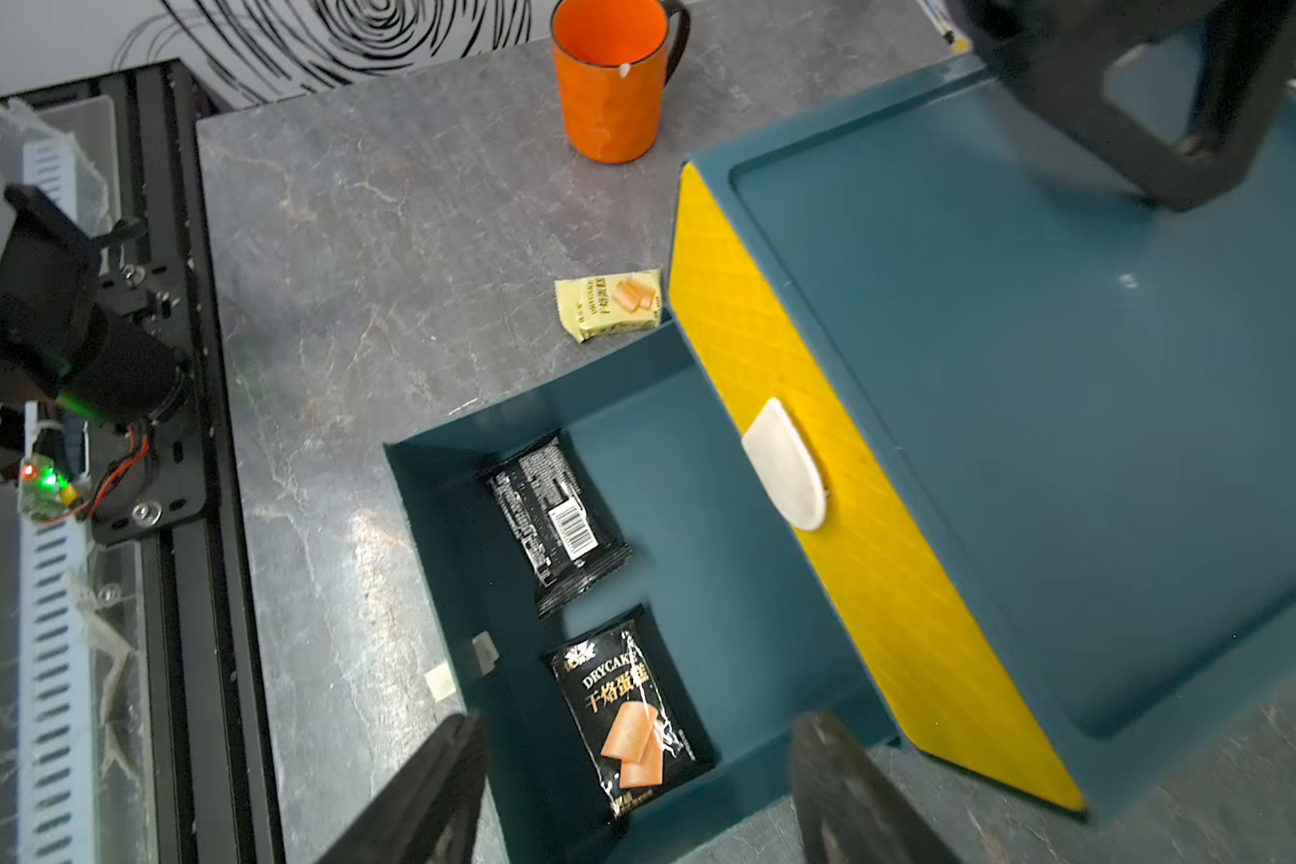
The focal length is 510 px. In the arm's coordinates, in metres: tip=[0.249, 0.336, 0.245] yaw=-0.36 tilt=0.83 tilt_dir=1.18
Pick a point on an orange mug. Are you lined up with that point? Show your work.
Orange mug: pixel (610, 77)
Where the gripper would land if lowered vertically: (630, 692)
Gap right in the picture ≈ -0.018 m
Gap up in the picture ≈ 0.380 m
Picture right, in the arm's axes = (cos(yaw), sin(yaw)) = (cos(-0.36), sin(-0.36)) = (0.936, -0.352)
Picture up, in the arm's axes = (-sin(yaw), cos(yaw)) = (0.352, 0.936)
Move = gap right · picture right + gap up · picture up = -0.018 · (0.936, -0.352) + 0.380 · (0.352, 0.936) = (0.117, 0.362) m
New position = tip + move = (0.249, 0.336) + (0.117, 0.362) = (0.366, 0.698) m
Distance to move = √(0.117² + 0.362²) = 0.380 m
Lined up (within 0.02 m)? 0.380 ≥ 0.02, so no
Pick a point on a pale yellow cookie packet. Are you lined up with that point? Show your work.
Pale yellow cookie packet: pixel (610, 302)
Where the gripper would land if lowered vertically: (630, 692)
Gap right in the picture ≈ -0.016 m
Gap up in the picture ≈ 0.247 m
Picture right, in the arm's axes = (cos(yaw), sin(yaw)) = (cos(-0.36), sin(-0.36)) = (0.936, -0.352)
Picture up, in the arm's axes = (-sin(yaw), cos(yaw)) = (0.352, 0.936)
Move = gap right · picture right + gap up · picture up = -0.016 · (0.936, -0.352) + 0.247 · (0.352, 0.936) = (0.072, 0.237) m
New position = tip + move = (0.249, 0.336) + (0.072, 0.237) = (0.321, 0.573) m
Distance to move = √(0.072² + 0.237²) = 0.248 m
Lined up (within 0.02 m)? 0.248 ≥ 0.02, so no
